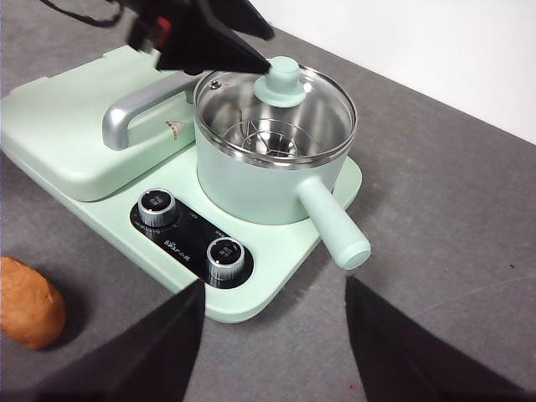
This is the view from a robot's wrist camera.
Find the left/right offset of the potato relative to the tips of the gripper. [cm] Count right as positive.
-19.2
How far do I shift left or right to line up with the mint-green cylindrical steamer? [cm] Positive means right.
1.2
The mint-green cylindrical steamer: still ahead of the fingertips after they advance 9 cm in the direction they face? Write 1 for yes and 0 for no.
1
